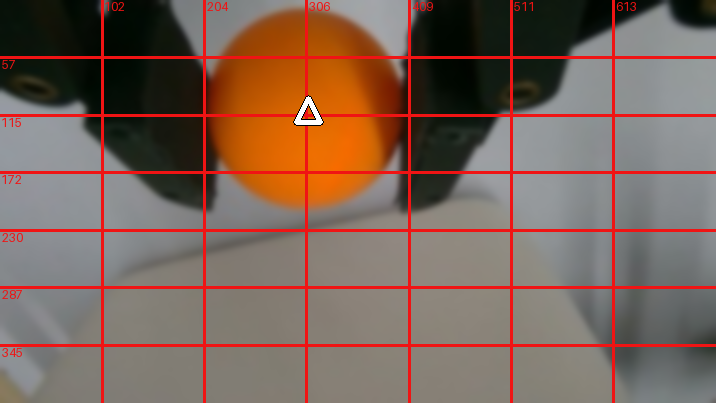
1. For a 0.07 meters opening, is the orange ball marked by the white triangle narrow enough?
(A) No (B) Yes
(B) Yes
